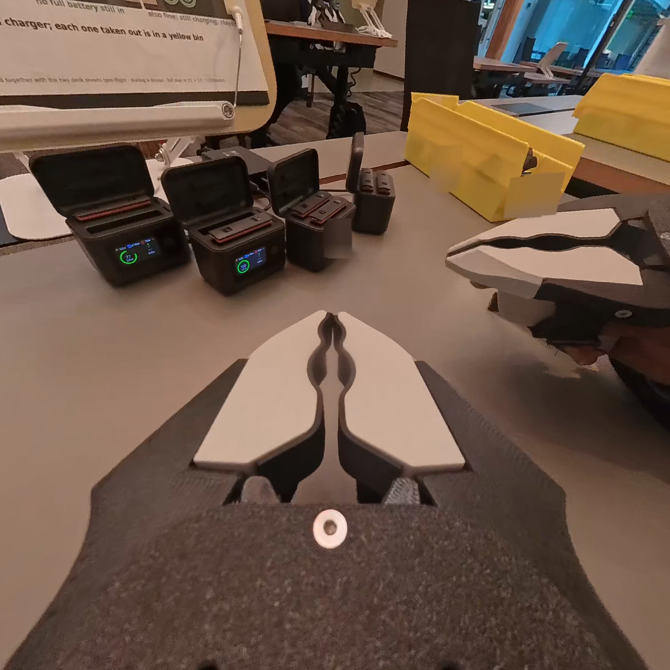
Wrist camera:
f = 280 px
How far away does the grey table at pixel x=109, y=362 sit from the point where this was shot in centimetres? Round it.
20 centimetres.
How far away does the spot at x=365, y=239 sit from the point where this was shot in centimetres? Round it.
35 centimetres.
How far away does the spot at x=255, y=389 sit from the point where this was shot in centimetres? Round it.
8 centimetres.
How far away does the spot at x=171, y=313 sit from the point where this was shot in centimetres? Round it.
24 centimetres.
